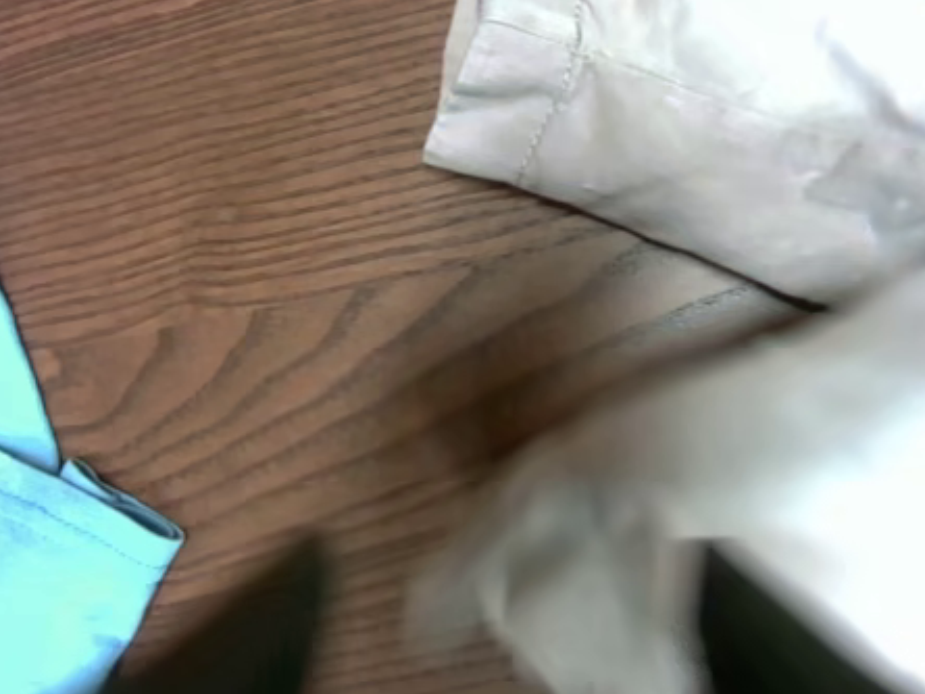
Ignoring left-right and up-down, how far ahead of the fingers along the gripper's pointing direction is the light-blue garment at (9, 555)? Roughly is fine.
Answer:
3 in
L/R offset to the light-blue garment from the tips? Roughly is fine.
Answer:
Left by 6 in
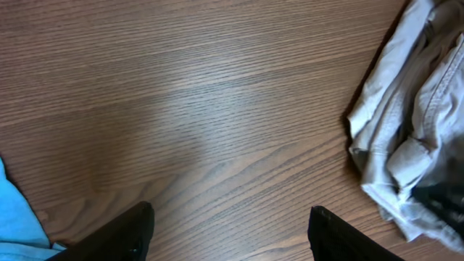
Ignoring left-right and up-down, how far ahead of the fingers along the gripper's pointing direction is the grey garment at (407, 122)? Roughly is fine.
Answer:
8 in
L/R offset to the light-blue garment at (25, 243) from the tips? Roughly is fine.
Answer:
Left by 8 in
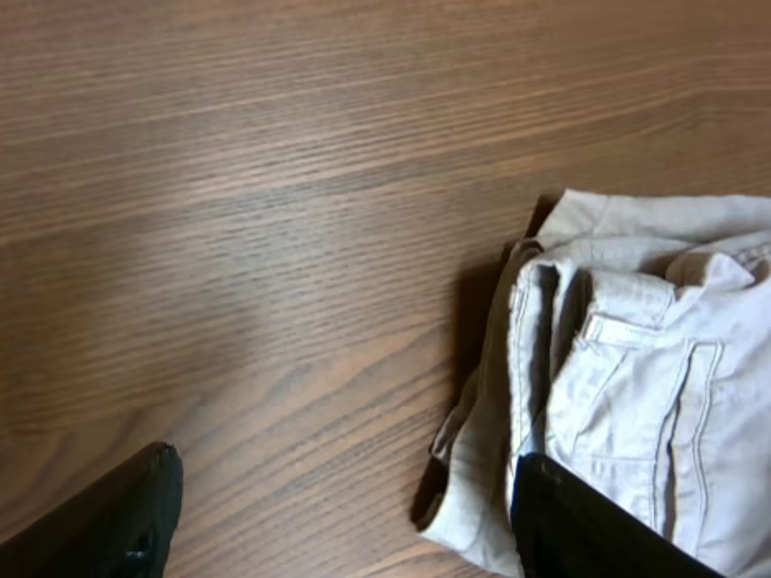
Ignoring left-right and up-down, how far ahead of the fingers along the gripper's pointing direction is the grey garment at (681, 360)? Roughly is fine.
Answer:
7 in
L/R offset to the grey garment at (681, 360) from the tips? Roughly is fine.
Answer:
Right by 7 in
